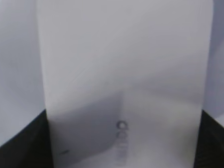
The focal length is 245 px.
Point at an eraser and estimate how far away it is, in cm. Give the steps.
Pixel: (124, 67)
Edge pixels: (43, 80), (205, 80)
Size in the image = 205 - 43 = 162 px
True size ≈ 6.0 cm
Depth = focal length × true size / size in the image = 245 × 6.0 / 162 = 9.1 cm
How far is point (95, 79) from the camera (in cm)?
9.2
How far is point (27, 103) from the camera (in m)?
0.162
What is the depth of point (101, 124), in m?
0.098
